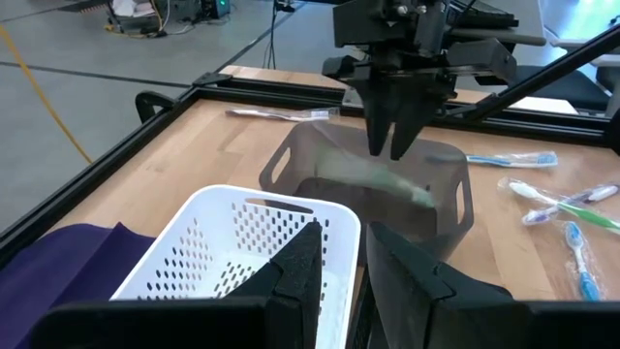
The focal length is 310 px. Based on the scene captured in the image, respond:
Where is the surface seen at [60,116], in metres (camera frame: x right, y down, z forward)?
(-1.815, -0.437, 2.235)

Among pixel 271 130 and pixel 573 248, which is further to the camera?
pixel 271 130

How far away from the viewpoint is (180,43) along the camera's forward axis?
3.554 m

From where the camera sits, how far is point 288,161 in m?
0.371

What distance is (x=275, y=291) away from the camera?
61 millimetres

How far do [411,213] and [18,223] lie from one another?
432mm

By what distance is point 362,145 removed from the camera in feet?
1.243

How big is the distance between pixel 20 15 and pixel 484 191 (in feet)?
19.846

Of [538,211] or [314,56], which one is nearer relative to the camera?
[538,211]

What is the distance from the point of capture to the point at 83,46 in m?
3.432

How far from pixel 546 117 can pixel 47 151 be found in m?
2.457

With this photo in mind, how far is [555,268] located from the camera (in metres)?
0.320

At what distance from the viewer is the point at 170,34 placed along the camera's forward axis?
3.802m

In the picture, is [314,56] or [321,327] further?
[314,56]

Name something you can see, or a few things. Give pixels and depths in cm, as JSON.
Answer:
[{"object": "grey bin", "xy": [425, 194], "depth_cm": 38.1}]

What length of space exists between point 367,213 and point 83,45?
14.062 feet

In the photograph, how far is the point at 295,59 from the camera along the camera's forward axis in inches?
124.14

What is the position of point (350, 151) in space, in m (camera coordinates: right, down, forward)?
(0.047, -0.032, 0.390)
